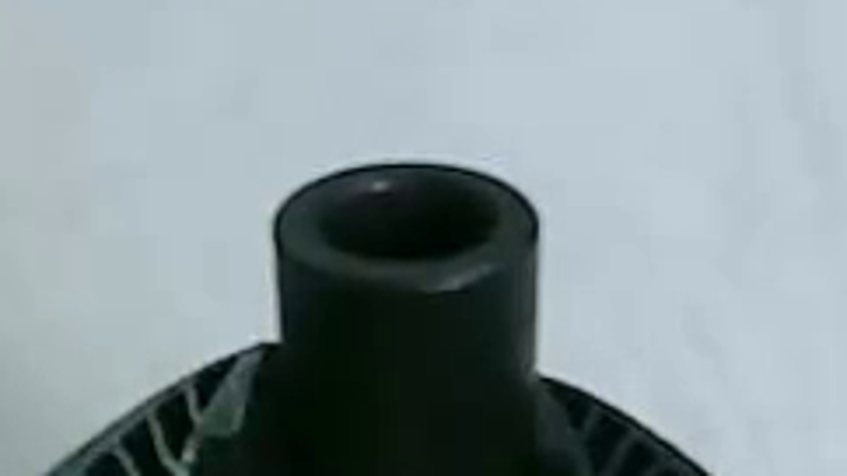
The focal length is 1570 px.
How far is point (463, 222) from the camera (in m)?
0.132
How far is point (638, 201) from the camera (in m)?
0.243
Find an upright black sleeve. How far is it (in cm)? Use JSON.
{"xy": [407, 281], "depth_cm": 11.6}
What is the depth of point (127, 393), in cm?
22.1
